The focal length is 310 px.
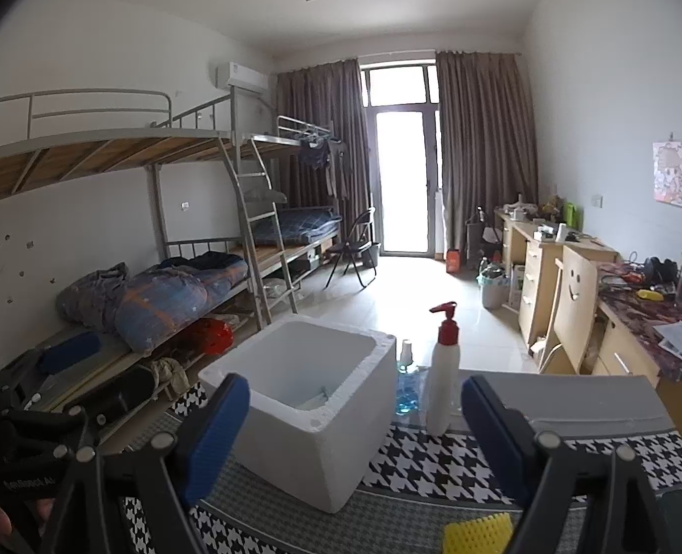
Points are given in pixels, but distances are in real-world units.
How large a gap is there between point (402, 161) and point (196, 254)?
2680 millimetres

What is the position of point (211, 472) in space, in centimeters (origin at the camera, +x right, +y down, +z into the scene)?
(-4.0, 5.8, 7.2)

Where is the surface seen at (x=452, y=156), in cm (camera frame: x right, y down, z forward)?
(131.1, -145.5, 328.0)

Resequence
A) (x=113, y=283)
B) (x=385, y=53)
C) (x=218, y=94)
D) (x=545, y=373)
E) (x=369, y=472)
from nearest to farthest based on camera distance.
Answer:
(x=369, y=472) → (x=545, y=373) → (x=113, y=283) → (x=218, y=94) → (x=385, y=53)

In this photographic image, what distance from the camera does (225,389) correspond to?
3.88 inches

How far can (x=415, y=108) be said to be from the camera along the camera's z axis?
3.384 metres

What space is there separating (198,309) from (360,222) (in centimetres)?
196.6

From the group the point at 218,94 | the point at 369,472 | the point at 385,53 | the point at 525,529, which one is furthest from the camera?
the point at 385,53

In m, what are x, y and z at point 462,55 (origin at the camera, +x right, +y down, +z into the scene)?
(1.442, -2.757, 2.797)

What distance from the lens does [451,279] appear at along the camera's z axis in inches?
121.58

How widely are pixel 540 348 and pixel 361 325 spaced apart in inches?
51.73

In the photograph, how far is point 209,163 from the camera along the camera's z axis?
2887mm

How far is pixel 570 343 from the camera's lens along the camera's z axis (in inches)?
37.39

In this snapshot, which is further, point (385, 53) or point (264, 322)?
point (385, 53)

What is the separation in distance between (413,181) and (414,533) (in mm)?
3869

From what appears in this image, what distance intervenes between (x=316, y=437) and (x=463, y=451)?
0.248 meters

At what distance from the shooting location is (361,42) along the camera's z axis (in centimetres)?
312.7

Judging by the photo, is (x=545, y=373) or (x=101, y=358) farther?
(x=545, y=373)

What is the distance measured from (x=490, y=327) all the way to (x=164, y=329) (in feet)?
7.046

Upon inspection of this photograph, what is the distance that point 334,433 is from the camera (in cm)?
24.0

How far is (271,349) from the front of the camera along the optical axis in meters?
0.395

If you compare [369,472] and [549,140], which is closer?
[369,472]

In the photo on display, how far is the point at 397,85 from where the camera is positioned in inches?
132.73
